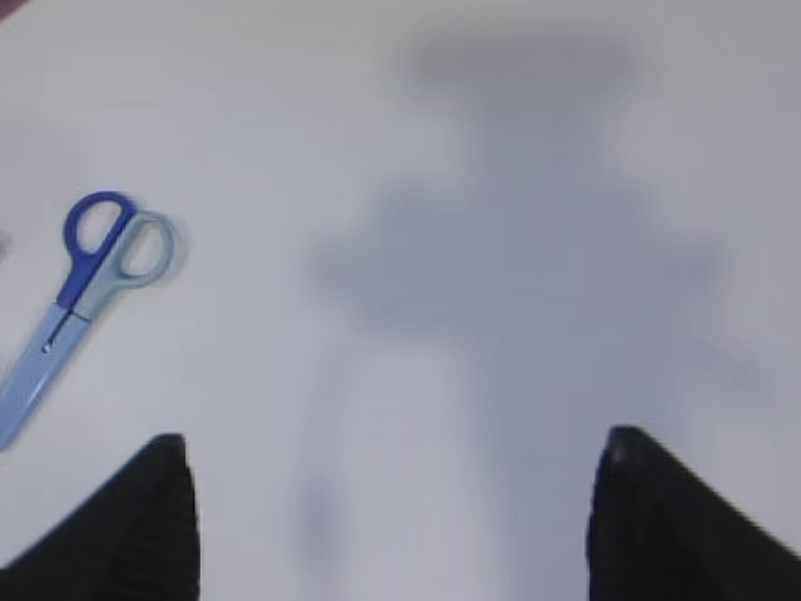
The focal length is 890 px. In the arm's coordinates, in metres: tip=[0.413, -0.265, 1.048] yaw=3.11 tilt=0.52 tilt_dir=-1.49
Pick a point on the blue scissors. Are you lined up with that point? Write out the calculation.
Blue scissors: pixel (99, 274)
Going straight down, the gripper lands at: (413, 385)
Offset right in the image ≈ -0.139 m
Offset up in the image ≈ 0.049 m
Image right, in the arm's axes = (cos(yaw), sin(yaw)) = (cos(3.11), sin(3.11)) = (-1.000, 0.032)
Image up, in the arm's axes = (-sin(yaw), cos(yaw)) = (-0.032, -1.000)
Move = offset right × image right + offset up × image up = -0.139 × (-1.000, 0.032) + 0.049 × (-0.032, -1.000) = (0.137, -0.053) m
Target = tip + move = (0.413, -0.265) + (0.137, -0.053) = (0.550, -0.318) m
Distance to move = √(0.137² + (-0.053)²) = 0.147 m
Lined up (within 0.02 m)? 0.147 ≥ 0.02, so no
